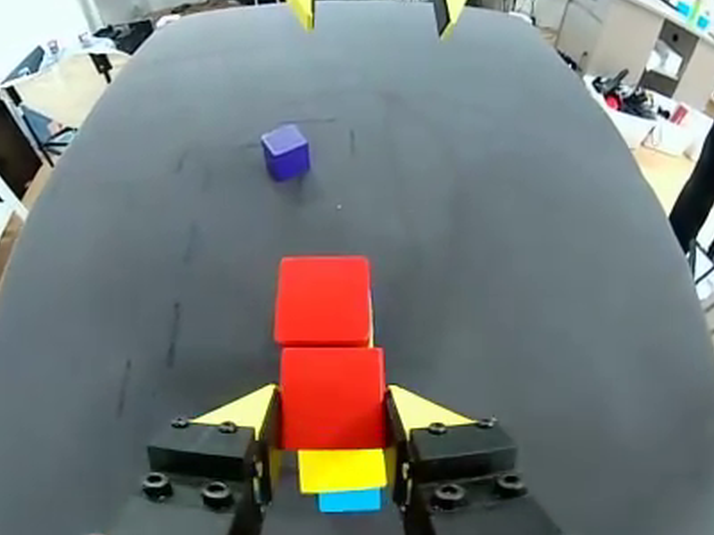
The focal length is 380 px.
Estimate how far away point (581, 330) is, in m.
0.227
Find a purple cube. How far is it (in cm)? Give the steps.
Location: (284, 143)
Edge pixels: (280, 128), (293, 178)
Apparent size = sqrt((293 - 280)^2 + (178 - 128)^2) = 52 px
Real size ≈ 4.4 cm
Distance from the camera = focal length * real size / apparent size = 380 * 4.4 / 52 = 32.2 cm
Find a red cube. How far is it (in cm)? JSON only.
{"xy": [332, 387], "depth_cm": 10.2}
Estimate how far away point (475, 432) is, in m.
0.077
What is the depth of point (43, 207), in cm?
31.1
